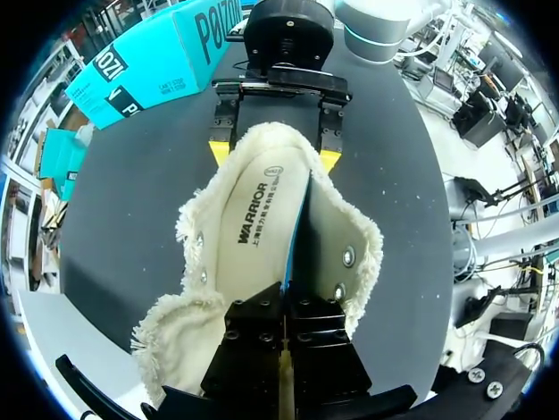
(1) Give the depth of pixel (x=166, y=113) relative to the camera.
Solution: 22.4 centimetres, roughly.
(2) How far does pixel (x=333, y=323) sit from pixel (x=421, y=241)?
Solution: The distance is about 18.0 centimetres.
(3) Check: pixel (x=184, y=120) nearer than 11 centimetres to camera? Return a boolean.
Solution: False
